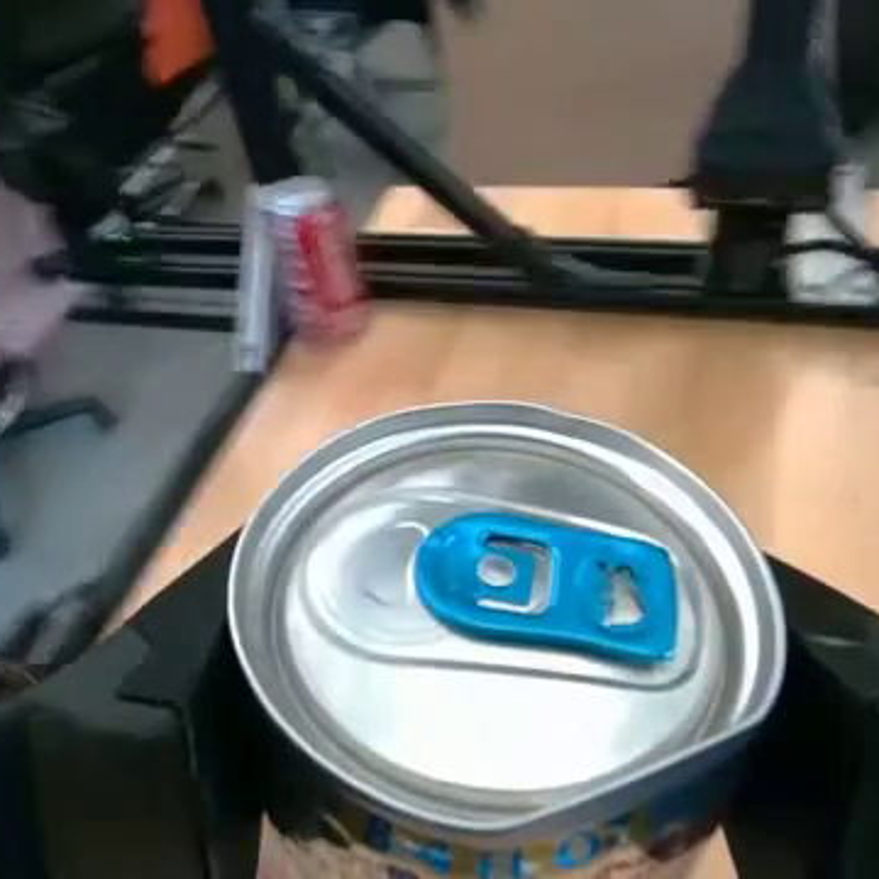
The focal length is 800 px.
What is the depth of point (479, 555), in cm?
8.3
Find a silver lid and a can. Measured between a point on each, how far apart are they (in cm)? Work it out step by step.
Silver lid: pixel (474, 731), depth: about 6.9 cm
Can: pixel (506, 618), depth: about 7.7 cm
Gap across the image: about 0.9 cm
Depth gap = 7.7 - 6.9 = 0.8 cm
Total distance = sqrt(gap across the image^2 + depth gap^2) = sqrt(0.9^2 + 0.8^2) = 1.2 cm
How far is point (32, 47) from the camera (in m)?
2.251
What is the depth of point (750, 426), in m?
0.530
